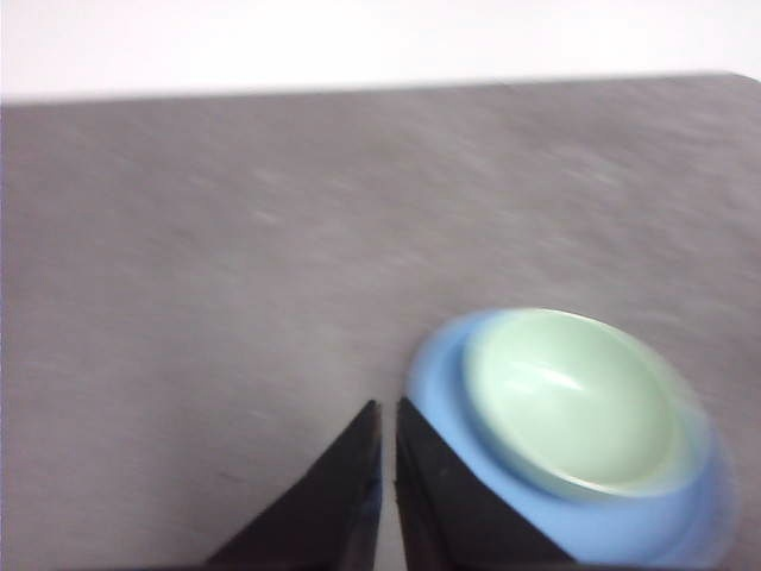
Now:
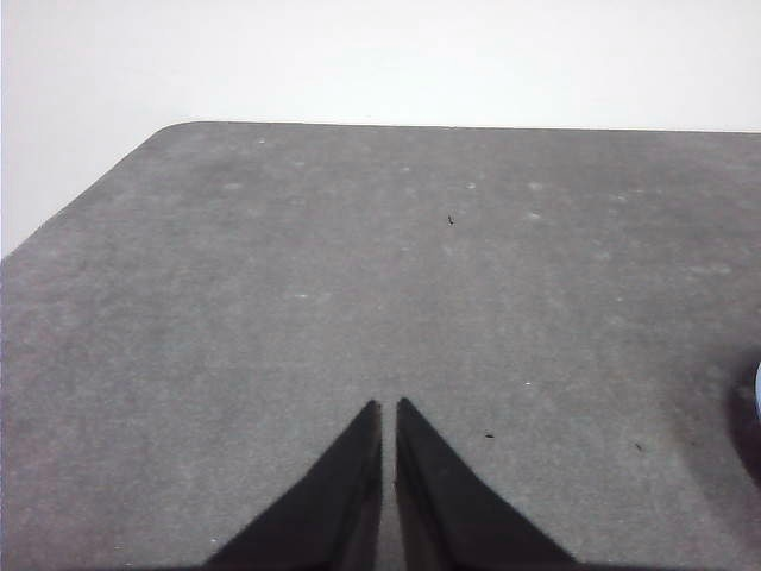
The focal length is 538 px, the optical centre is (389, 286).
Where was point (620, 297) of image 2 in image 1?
[337, 307]
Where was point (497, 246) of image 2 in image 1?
[235, 266]
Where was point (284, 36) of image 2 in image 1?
out of view
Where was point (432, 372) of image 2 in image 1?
[175, 427]
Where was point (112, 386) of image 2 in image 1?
out of view
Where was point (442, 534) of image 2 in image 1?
on the gripper
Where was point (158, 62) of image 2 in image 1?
out of view
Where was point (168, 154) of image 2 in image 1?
out of view
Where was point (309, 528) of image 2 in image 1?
on the gripper
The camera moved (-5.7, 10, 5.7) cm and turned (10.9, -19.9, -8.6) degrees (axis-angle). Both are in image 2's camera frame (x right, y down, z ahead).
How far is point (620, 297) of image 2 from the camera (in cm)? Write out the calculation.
In image 1: (337, 307)
Lens distortion: small
With the camera's turn undone = (337, 307) rotated by (-10.9, 19.9, 8.6) degrees = (517, 420)
Disparity in y = 420 - 297 = 123 px
Pixels from centre = 420 - 286 = 134 px
Depth = (focal length * move down - pixels from centre * move ahead) / disparity = (538 * 10 - 134 * 5.7) / 123 = (5380 - 763.8) / 123 = 4616.2 / 123 = 37.5 cm
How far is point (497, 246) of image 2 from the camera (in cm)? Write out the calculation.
In image 1: (235, 266)
Lens distortion: small
With the camera's turn undone = (235, 266) rotated by (-10.9, 19.9, 8.6) degrees = (422, 360)
Disparity in y = 360 - 246 = 114 px
Pixels from centre = 360 - 286 = 74 px
Depth = (focal length * move down - pixels from centre * move ahead) / disparity = (538 * 10 - 74 * 5.7) / 114 = (5380 - 421.8) / 114 = 4958.2 / 114 = 43.5 cm
